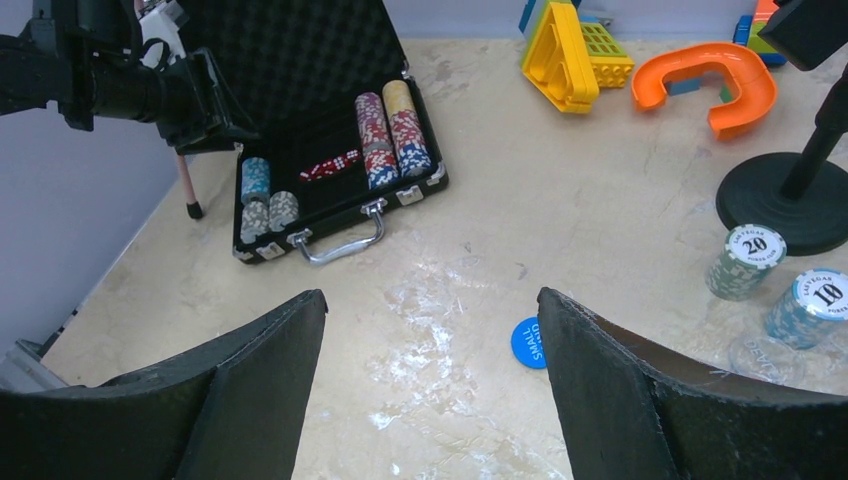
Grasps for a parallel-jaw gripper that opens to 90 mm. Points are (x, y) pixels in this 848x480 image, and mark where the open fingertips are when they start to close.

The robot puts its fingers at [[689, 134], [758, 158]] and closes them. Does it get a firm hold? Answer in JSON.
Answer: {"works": false, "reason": "slips"}

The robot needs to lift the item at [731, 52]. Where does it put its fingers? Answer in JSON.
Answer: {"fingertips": [[708, 100], [785, 106]]}

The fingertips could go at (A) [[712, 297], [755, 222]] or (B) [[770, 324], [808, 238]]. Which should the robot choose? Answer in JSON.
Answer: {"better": "A", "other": "slips"}

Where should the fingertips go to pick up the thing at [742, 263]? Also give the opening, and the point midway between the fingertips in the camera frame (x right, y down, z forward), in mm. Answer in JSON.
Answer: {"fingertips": [[710, 248], [784, 272]], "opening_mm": 54, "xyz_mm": [263, 12, 359]}

